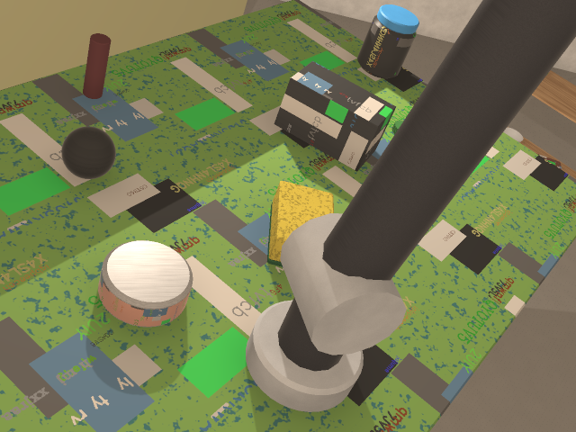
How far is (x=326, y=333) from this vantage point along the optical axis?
1.942 ft

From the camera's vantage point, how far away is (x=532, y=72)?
1.537 feet

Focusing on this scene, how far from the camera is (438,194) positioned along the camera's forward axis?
1.737 feet

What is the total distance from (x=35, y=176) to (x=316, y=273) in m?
0.357

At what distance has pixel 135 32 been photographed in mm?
1176

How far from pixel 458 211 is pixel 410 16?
35.1cm

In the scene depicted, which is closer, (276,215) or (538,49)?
(538,49)

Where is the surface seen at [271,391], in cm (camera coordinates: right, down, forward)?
(-1.5, 15.6, 65.5)

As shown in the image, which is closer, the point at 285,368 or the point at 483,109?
the point at 483,109

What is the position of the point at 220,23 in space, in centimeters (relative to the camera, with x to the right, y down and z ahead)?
(-10.5, -30.0, 114.7)

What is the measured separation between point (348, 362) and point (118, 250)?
0.239 metres

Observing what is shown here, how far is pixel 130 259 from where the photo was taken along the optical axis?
0.688 meters

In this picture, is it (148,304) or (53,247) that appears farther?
(53,247)

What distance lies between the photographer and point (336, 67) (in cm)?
115.4

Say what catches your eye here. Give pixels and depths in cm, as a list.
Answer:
- cylinder (96,66): 87.6 cm
- jar (388,41): 112.6 cm
- box (334,115): 93.7 cm
- ball (88,152): 76.3 cm

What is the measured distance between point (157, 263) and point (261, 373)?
144 millimetres

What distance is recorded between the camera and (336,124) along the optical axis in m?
0.943

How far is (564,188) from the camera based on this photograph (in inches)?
43.05
